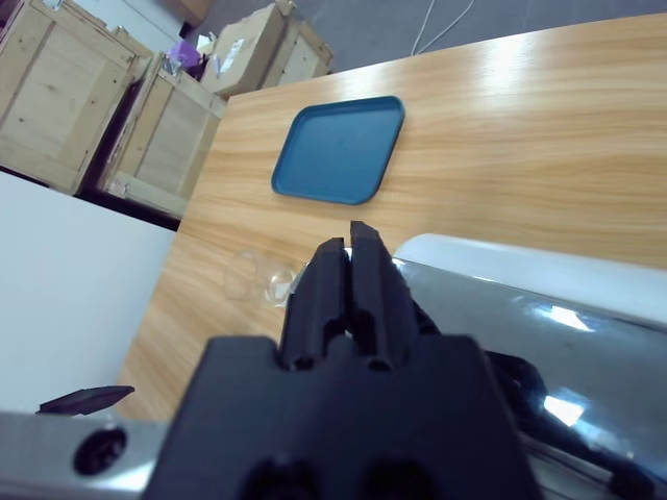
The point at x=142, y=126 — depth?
35.3 inches
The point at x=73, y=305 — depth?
30.0 inches
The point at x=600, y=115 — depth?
11.8 inches
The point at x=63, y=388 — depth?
30.7 inches
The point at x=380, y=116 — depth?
18.4 inches
